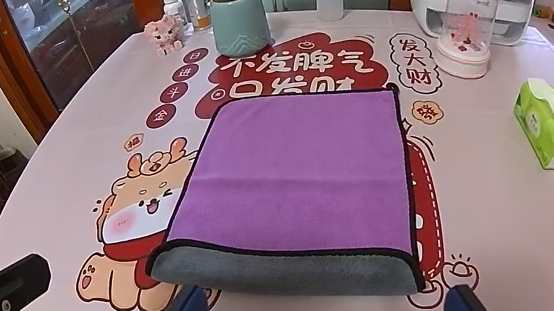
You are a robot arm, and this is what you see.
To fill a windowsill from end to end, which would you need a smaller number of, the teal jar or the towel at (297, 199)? the towel
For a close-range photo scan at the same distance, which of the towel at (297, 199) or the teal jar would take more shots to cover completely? the towel
